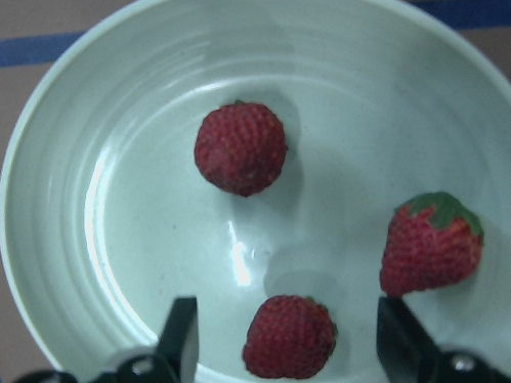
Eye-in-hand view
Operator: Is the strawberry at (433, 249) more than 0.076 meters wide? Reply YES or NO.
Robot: NO
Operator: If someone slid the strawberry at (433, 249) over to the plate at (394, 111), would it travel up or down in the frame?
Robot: up
